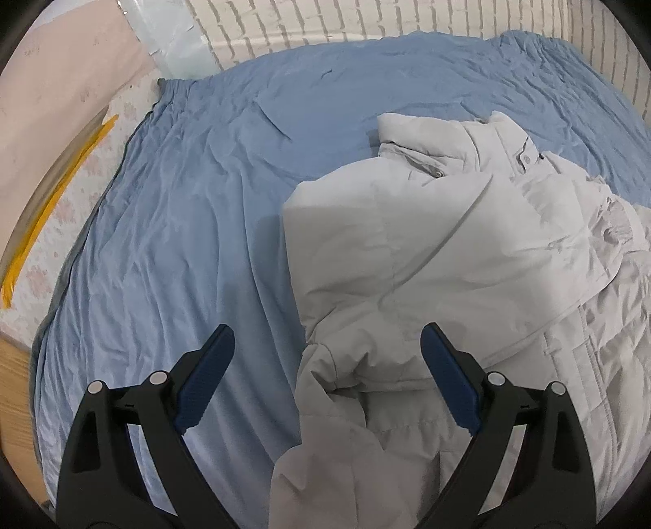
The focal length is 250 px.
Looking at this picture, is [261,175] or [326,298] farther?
[261,175]

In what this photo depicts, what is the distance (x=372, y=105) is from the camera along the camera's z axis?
415mm

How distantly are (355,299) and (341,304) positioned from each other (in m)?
0.012

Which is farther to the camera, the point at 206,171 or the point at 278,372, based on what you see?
the point at 206,171

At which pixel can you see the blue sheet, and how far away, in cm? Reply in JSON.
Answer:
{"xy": [183, 227], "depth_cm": 35.0}

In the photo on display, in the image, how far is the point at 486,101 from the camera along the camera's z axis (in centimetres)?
37.3

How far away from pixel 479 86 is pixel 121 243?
87.8 centimetres

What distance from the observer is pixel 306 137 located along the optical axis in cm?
39.5

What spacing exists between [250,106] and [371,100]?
1.018 feet

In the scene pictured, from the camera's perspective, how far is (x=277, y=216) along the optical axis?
31.5cm

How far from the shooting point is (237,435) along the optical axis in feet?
0.638

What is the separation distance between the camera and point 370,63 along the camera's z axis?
527mm

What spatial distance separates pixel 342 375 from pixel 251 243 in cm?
20.4

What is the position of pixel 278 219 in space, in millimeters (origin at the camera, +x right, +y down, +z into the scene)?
(-60, -56, 312)

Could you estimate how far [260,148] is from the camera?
0.408m

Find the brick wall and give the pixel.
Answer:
(366,20)

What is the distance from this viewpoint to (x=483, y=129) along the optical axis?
256mm

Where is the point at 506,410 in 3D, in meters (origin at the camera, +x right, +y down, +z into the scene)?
(0.053, 0.043, 0.049)

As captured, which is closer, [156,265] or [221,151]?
[156,265]
